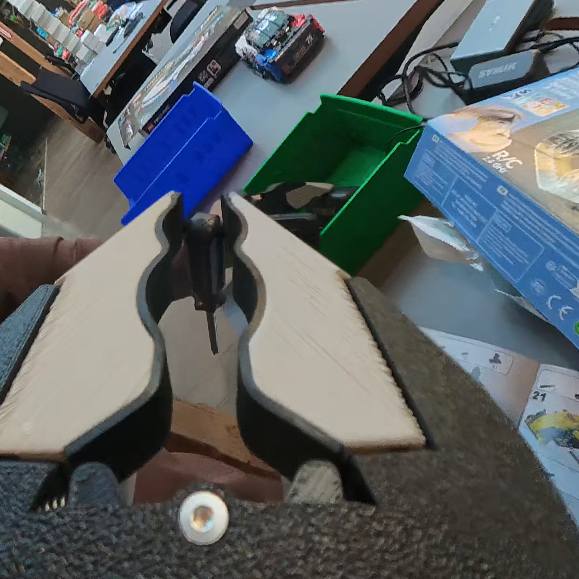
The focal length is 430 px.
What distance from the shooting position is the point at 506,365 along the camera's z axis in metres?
0.437

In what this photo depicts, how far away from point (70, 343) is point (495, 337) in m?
0.457

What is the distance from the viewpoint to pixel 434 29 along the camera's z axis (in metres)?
0.764

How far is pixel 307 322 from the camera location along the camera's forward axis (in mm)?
89

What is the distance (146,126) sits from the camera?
1.022m

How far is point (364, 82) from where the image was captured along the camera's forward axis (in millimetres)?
693

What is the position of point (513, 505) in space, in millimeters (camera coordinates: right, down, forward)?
(28, 27, 68)

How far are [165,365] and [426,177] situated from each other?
39.4 cm

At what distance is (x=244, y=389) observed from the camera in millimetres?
75

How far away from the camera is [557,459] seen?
0.394 meters

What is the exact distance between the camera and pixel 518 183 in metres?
0.343

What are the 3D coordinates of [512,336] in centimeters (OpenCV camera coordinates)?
(20.0, 3.7, 46.2)

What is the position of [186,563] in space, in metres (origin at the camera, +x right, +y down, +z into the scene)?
(-0.012, 0.030, 0.050)

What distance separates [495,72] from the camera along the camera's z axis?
1.736 feet
